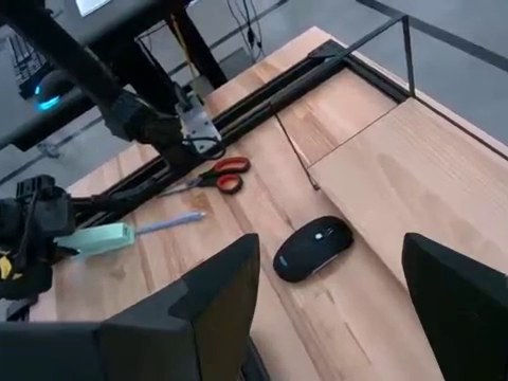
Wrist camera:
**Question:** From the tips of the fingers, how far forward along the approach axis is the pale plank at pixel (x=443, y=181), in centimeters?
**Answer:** 31.2

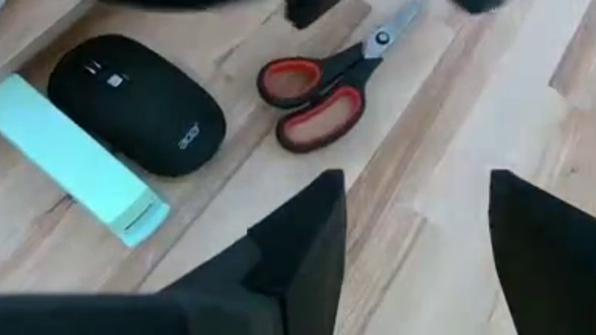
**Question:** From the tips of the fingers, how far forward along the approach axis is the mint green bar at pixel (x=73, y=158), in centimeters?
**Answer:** 16.2

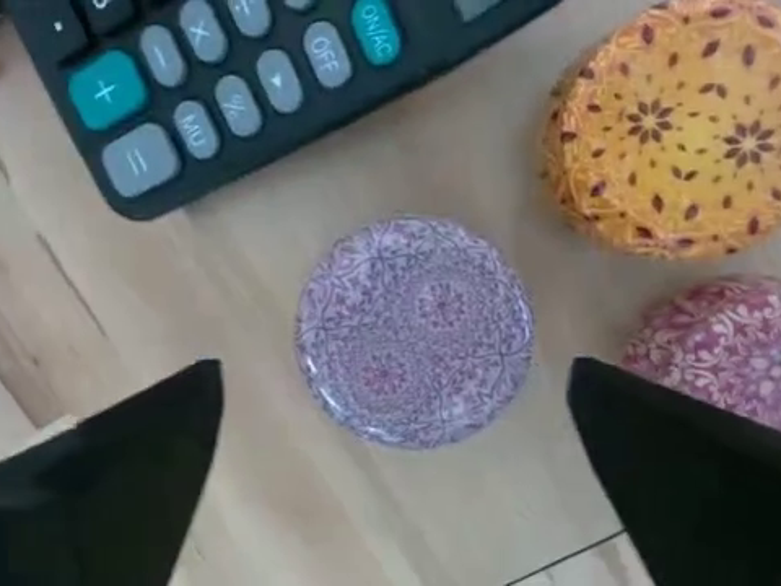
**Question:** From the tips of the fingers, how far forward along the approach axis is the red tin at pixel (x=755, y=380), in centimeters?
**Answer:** 1.6

